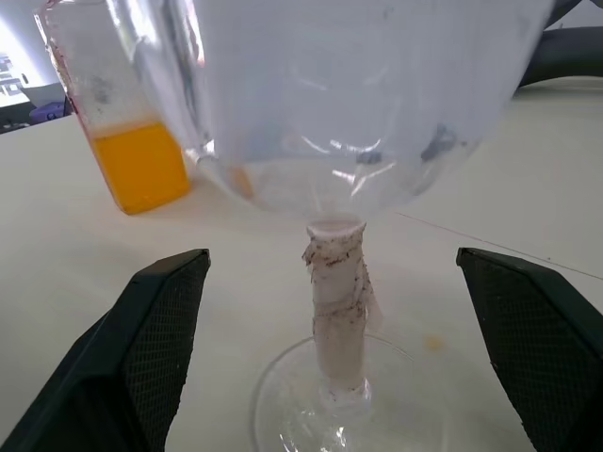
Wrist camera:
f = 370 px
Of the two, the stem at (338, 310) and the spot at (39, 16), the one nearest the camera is the stem at (338, 310).
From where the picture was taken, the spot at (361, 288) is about nine centimetres away.
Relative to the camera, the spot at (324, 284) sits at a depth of nine centimetres.
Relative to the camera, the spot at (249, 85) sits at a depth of six centimetres.
